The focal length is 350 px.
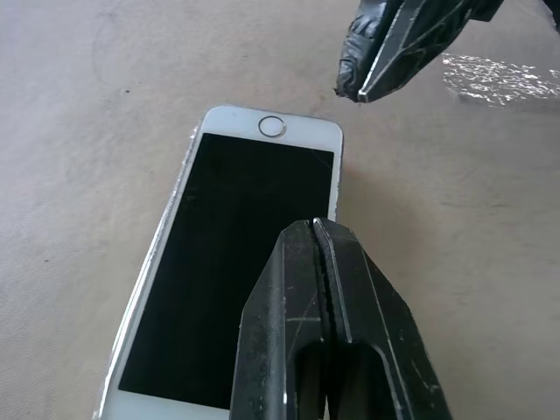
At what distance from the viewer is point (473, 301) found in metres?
0.128

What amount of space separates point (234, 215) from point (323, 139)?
4.6 cm

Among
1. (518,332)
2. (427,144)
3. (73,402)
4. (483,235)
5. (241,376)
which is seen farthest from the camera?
(427,144)

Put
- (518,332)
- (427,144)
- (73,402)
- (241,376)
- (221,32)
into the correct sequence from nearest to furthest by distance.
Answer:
(241,376)
(73,402)
(518,332)
(427,144)
(221,32)

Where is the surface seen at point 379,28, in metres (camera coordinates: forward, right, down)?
(0.105, 0.030, -0.056)

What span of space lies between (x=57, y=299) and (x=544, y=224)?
196 millimetres

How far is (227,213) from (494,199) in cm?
12.0

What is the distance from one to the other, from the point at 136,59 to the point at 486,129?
0.635 ft

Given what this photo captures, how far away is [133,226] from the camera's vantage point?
0.134 m

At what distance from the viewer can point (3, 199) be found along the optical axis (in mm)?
136

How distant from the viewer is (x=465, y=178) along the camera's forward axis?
0.527 ft

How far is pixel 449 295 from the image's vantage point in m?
0.128

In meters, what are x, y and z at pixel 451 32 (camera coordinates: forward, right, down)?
(0.108, 0.054, -0.056)

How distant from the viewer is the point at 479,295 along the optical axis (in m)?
0.129

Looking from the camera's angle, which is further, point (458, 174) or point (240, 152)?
point (458, 174)

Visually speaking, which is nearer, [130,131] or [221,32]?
[130,131]

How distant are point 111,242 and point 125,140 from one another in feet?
0.175

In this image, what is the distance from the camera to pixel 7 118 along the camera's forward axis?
0.525 ft

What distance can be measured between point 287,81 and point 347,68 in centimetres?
8.3

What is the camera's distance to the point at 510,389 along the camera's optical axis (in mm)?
112

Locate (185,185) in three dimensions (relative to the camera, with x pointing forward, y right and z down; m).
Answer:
(0.130, -0.036, -0.010)

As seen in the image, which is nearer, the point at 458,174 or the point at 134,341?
the point at 134,341

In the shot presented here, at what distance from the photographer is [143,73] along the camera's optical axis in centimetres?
18.4
